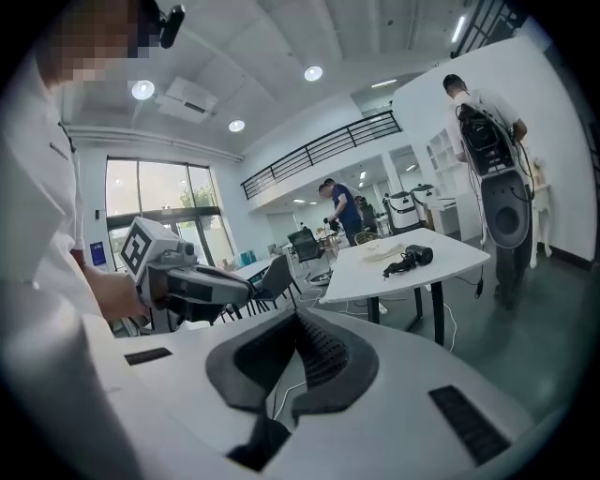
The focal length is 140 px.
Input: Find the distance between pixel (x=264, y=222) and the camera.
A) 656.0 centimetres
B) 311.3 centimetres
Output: A
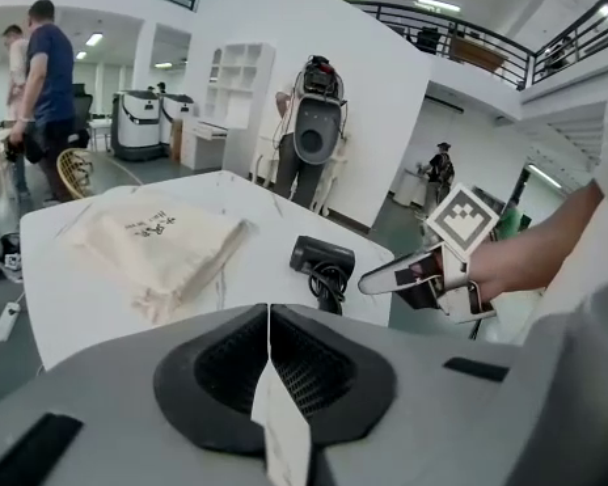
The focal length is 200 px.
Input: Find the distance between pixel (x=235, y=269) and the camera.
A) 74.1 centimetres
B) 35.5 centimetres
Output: B
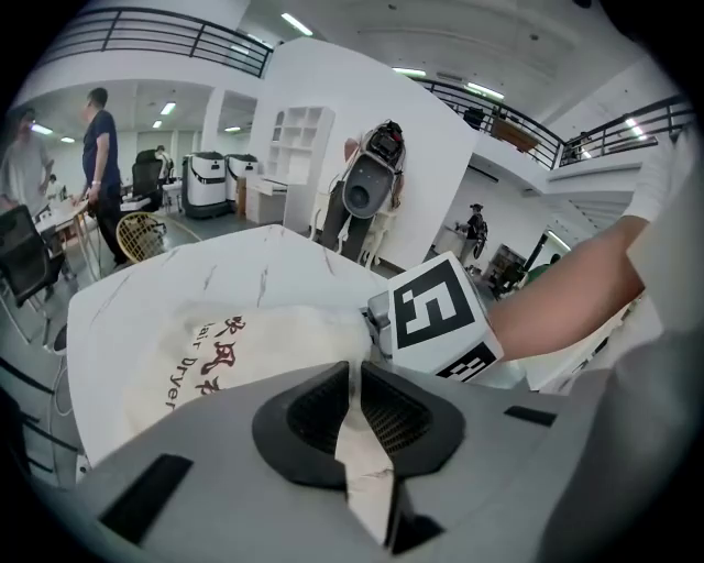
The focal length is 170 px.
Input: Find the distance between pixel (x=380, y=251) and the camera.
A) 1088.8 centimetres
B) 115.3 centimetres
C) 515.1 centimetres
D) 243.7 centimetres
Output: D
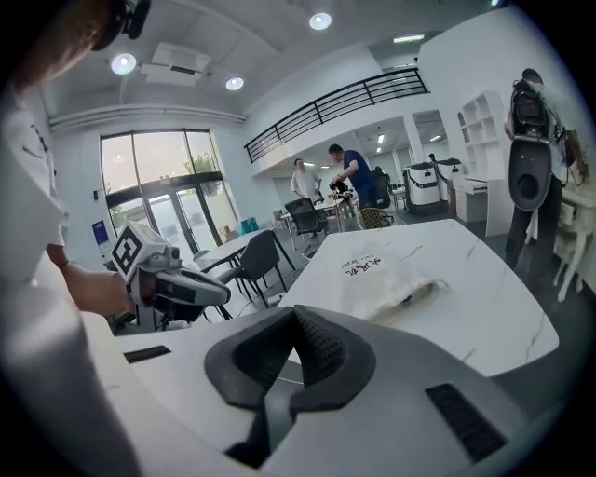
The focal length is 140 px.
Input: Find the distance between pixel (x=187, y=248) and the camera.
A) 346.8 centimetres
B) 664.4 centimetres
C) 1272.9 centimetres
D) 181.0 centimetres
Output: A
